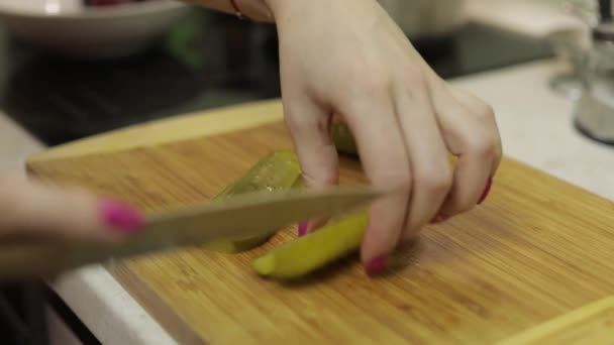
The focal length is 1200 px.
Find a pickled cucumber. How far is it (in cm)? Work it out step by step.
Pixel: (314, 248)
Endpoints: (259, 273), (368, 223)
Span in the image = sqrt((368 - 259)^2 + (273 - 223)^2) = 120 px
Physical span: about 6.0 cm
Depth = focal length * physical span / span in the image = 1200 * 6.0 / 120 = 60.0 cm
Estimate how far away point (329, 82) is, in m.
0.591
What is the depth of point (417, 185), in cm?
57.3
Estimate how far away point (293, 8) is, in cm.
62.7
